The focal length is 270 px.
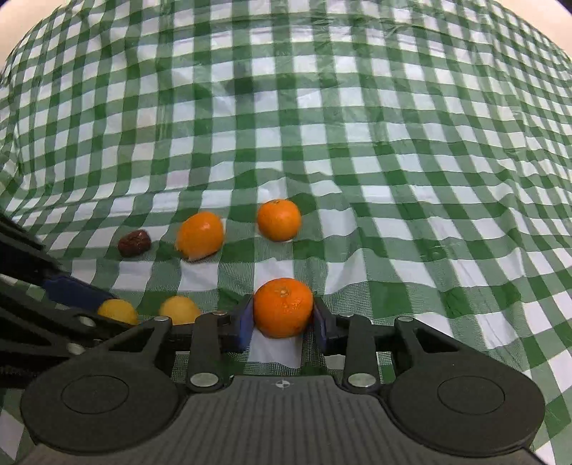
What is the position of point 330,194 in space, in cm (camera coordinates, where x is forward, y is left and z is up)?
(25.9, -4.5, 4.5)

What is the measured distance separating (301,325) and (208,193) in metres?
0.200

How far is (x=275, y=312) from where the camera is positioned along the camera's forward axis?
0.128 meters

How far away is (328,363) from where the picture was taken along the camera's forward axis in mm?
131

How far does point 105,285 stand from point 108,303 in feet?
0.199

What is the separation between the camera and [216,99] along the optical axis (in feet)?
1.098

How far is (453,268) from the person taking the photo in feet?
0.612

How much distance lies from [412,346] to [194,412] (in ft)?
0.205

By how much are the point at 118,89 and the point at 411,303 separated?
470 millimetres

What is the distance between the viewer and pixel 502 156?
29.1cm

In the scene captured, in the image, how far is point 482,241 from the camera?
207mm

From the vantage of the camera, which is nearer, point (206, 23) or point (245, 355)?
point (245, 355)

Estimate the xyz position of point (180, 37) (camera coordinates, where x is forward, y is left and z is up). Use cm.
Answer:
(30.2, 16.1, 31.2)

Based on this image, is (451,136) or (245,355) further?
(451,136)

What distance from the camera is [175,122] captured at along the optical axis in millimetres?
336

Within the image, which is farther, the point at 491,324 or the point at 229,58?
the point at 229,58

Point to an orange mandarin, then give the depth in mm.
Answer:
(282, 308), 128 mm

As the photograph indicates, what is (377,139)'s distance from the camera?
12.80 inches
